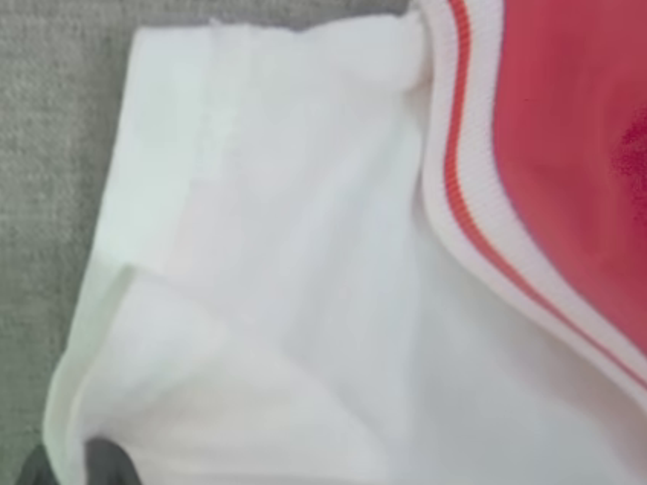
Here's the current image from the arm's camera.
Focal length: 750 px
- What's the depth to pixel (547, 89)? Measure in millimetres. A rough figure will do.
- 169 mm
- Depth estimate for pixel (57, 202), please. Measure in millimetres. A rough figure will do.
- 116 mm
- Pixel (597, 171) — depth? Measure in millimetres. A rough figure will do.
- 184 mm
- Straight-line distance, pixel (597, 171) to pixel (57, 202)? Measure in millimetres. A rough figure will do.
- 119 mm
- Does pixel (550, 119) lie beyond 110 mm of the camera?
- Yep
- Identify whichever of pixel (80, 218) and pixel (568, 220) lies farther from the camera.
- Pixel (568, 220)
